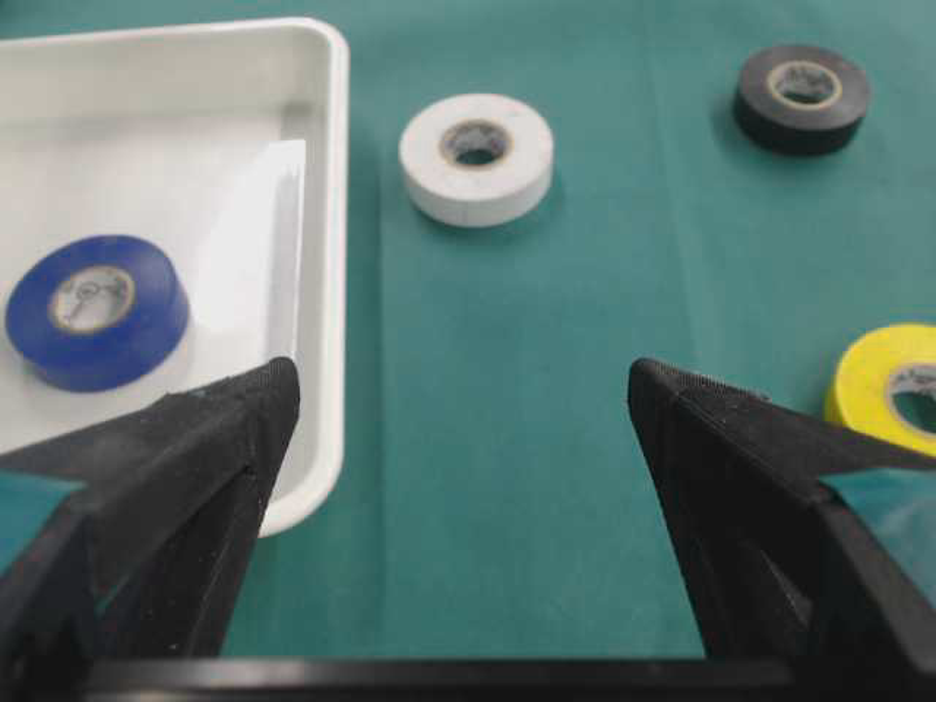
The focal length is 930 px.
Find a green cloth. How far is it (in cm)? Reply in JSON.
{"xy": [489, 525], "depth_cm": 36.3}
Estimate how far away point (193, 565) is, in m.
0.133
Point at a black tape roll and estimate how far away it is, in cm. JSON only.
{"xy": [800, 101], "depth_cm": 48.1}
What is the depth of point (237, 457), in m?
0.137
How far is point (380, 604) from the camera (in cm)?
34.6
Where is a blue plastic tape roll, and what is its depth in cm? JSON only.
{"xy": [98, 310], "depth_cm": 41.7}
